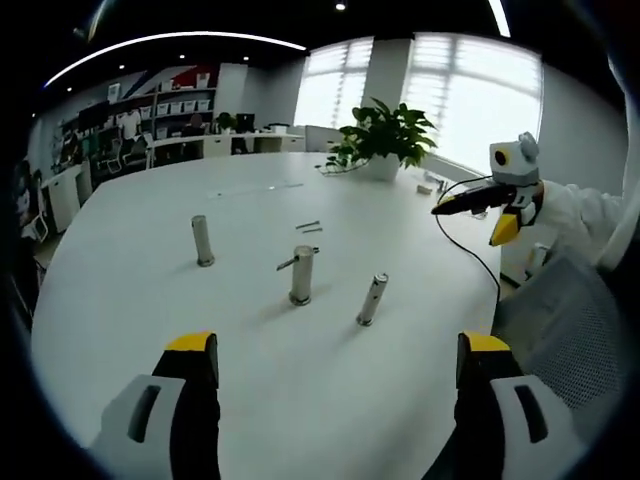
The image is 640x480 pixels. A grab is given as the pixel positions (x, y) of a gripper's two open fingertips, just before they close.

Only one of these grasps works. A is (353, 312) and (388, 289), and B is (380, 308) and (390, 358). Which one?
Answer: A

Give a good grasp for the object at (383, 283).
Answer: [[367, 281], [378, 322]]

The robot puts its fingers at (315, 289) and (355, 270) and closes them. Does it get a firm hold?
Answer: No

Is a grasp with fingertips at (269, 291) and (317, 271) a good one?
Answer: Yes

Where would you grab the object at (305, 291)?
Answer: [[273, 264], [328, 290]]

